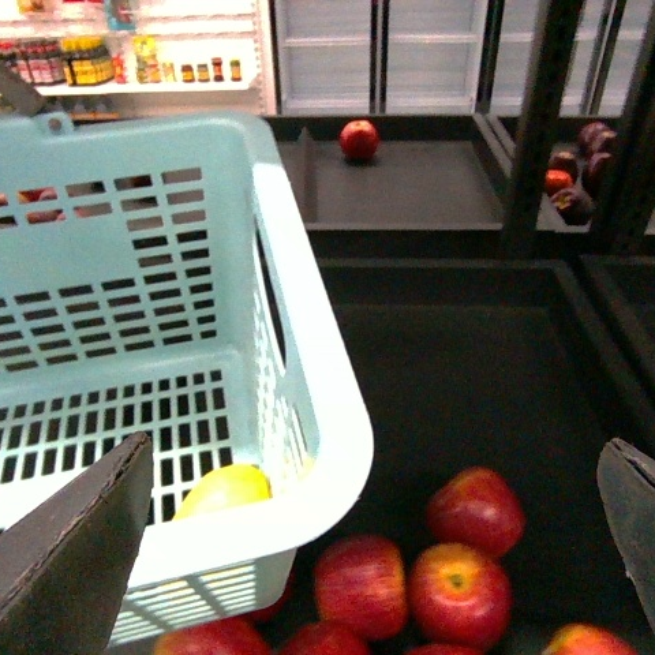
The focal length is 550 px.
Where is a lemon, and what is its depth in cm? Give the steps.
Position in the image: (231, 485)
Edge pixels: (185, 496), (266, 477)
Apparent size = sqrt((266 - 185)^2 + (496 - 477)^2) = 83 px
Real size: about 5.5 cm
Depth = focal length * real size / apparent size = 550 * 5.5 / 83 = 36.4 cm
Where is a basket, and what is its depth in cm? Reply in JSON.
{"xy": [146, 294], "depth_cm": 39.5}
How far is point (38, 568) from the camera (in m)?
0.067
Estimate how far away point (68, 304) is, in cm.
38.8
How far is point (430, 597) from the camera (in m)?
0.413
